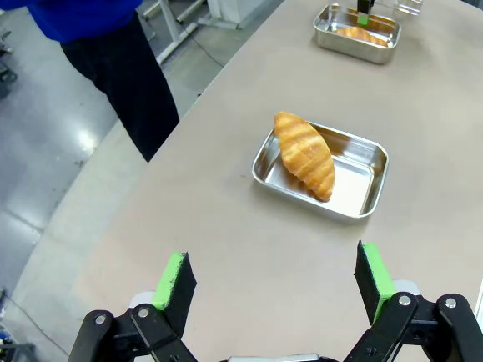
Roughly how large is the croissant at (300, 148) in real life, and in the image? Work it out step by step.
Actual size ≈ 12.4 cm
Edge pixels: (275, 123), (334, 182)
Size in pixels = √((334 − 275)² + (182 − 123)²) = 83 px
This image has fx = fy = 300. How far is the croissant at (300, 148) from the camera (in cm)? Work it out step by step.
Distance from the camera = focal length × actual size ÷ size in pixels = 300 × 12.4 ÷ 83 = 44.8 cm
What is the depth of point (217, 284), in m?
0.405
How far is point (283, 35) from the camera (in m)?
0.672
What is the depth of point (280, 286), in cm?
39.8
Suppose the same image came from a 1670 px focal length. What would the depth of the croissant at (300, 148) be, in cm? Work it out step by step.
Distance from the camera = focal length × actual size ÷ size in pixels = 1670 × 12.4 ÷ 83 = 249.5 cm
